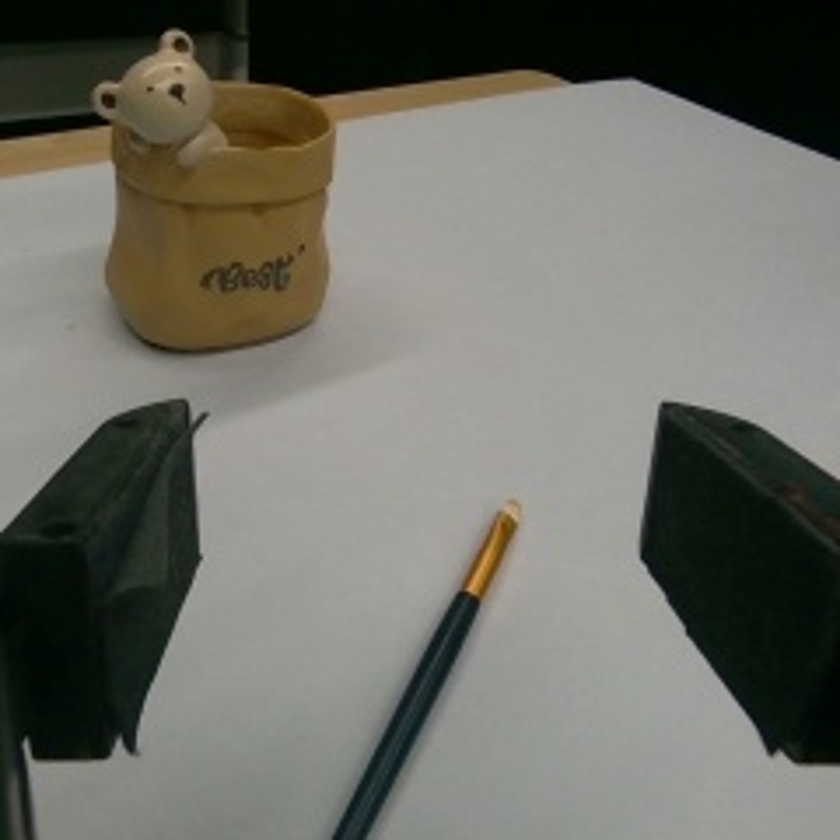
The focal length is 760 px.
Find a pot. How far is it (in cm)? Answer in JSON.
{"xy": [222, 218], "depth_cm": 25.2}
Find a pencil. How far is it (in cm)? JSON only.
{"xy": [442, 666], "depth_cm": 19.0}
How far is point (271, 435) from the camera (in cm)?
25.4
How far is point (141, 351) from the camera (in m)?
0.283
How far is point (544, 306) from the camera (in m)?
0.341
